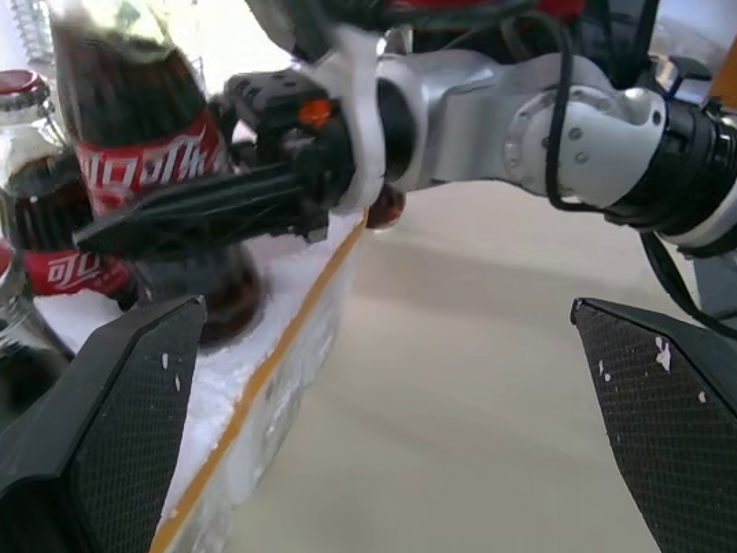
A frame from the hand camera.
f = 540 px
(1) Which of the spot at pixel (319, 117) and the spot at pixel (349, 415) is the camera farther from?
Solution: the spot at pixel (349, 415)
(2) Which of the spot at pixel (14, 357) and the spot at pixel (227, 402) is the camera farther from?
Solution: the spot at pixel (227, 402)
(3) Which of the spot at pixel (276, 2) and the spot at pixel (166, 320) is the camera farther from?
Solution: the spot at pixel (276, 2)
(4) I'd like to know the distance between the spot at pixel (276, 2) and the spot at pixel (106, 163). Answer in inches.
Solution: ~3.2 in
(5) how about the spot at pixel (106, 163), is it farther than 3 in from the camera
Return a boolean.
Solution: true
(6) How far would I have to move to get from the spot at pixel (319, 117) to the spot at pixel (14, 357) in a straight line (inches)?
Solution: ~5.1 in
